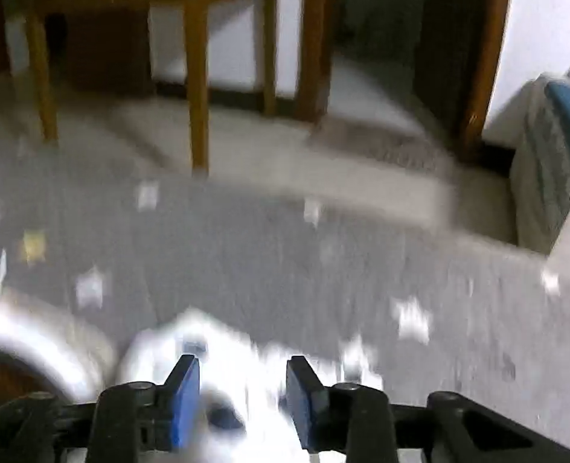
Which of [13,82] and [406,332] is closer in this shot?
[406,332]

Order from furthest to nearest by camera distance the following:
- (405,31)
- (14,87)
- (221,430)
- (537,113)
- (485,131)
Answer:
(405,31), (14,87), (485,131), (537,113), (221,430)

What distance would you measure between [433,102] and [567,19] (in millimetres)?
998

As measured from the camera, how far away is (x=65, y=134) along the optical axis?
6.366ft

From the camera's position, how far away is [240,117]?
7.033 feet

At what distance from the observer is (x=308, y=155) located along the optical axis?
73.66 inches

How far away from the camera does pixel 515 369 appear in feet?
0.769

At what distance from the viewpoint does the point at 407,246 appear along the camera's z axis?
12.63 inches

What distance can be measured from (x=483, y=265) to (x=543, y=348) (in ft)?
0.263

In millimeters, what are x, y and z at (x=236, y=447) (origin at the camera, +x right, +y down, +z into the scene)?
(-21, 100, 190)

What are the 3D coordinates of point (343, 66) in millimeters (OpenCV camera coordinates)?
(421, -1150, 2980)

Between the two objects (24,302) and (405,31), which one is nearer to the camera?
(24,302)

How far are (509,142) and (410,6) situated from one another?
198.3 centimetres

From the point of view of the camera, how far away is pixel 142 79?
221.1cm

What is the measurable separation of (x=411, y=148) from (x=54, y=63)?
101.61 inches

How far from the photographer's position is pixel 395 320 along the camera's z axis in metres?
0.262

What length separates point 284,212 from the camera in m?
0.345

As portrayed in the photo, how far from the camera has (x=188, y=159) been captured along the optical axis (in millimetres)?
1772

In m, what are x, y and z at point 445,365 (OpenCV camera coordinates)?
(0.093, 0.074, 0.236)

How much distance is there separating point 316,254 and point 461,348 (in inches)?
4.57

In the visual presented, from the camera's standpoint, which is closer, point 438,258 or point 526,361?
point 526,361

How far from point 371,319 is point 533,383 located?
109mm

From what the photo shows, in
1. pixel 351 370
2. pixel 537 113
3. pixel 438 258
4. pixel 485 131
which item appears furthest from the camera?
pixel 485 131
